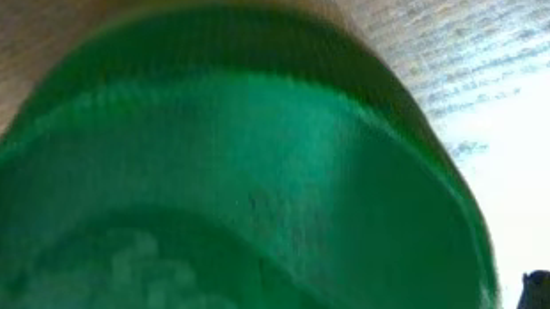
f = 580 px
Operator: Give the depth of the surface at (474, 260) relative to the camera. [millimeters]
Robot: Roughly 75 mm from the viewpoint.
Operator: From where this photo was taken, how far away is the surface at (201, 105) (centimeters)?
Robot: Estimated at 6.4 cm.
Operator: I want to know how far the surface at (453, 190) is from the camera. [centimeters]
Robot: 7.2 cm or so.
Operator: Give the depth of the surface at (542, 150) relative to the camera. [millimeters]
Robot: 162 mm, roughly.
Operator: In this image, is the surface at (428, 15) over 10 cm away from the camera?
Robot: yes
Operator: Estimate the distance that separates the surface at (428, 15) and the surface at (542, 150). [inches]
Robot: Roughly 2.0 in.
